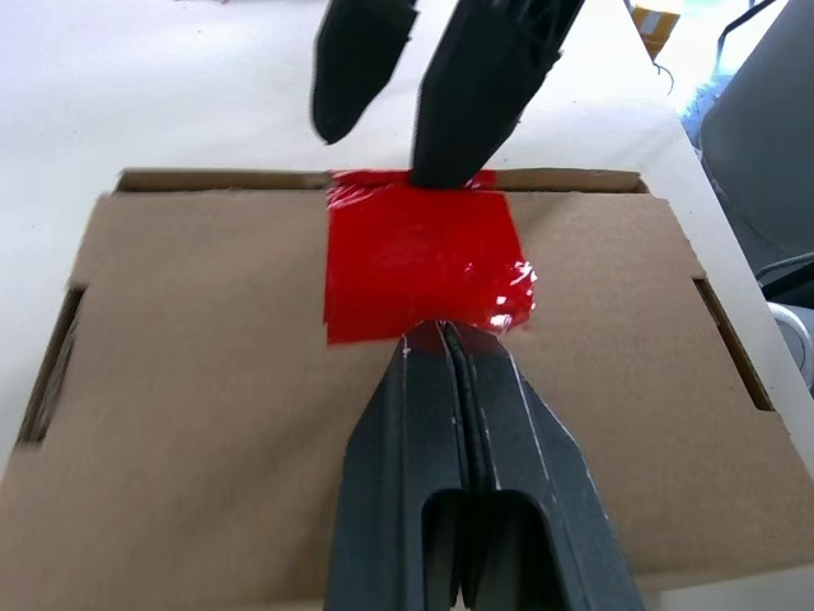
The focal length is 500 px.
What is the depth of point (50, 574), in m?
0.074
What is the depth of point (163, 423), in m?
0.090
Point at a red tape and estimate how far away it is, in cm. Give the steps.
Pixel: (416, 255)
Opposite edges: (328, 257), (523, 257)
Apparent size = 523 - 328 = 195 px
True size ≈ 4.5 cm
Depth = focal length * true size / apparent size = 500 * 4.5 / 195 = 11.5 cm
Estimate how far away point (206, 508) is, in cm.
8.2
